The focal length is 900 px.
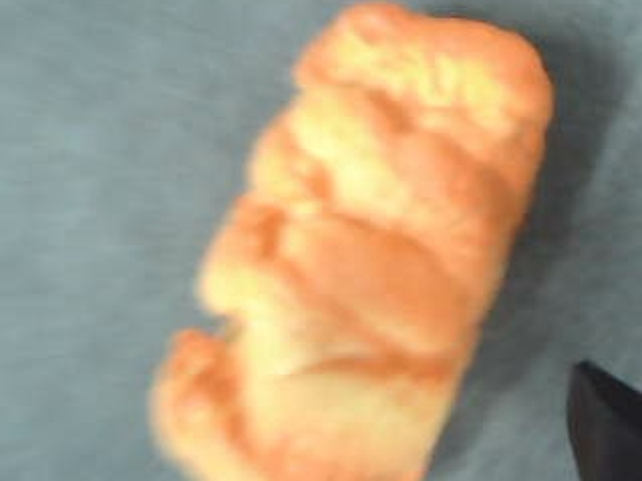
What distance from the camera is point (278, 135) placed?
0.657 feet

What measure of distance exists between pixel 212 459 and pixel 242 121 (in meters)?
0.088

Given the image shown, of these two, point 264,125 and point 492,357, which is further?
point 264,125

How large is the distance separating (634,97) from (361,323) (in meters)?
0.081

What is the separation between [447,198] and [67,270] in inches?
4.41

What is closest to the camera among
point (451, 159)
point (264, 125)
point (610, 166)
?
point (451, 159)

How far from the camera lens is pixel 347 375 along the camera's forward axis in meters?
0.182

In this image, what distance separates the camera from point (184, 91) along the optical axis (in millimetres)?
239

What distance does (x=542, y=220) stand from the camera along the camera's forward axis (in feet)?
0.679

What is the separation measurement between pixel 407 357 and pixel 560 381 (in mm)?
40

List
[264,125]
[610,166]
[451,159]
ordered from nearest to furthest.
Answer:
[451,159] → [610,166] → [264,125]

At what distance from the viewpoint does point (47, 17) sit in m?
0.255

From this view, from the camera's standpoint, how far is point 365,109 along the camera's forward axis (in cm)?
18.7

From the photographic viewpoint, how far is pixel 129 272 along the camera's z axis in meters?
0.235

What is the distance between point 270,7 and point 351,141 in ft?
0.216

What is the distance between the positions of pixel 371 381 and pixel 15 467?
0.358 feet

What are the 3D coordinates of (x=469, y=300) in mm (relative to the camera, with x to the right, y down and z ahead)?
(30, 12, 184)

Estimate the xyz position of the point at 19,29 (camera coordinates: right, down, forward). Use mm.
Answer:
(-88, -62, 258)

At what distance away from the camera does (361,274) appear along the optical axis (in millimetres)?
183

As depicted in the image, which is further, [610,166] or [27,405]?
[27,405]

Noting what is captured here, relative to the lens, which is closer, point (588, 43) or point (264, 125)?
point (588, 43)

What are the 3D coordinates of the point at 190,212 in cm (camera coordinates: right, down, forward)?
(-3.4, -0.7, 23.3)

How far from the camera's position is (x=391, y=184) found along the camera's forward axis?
0.183m
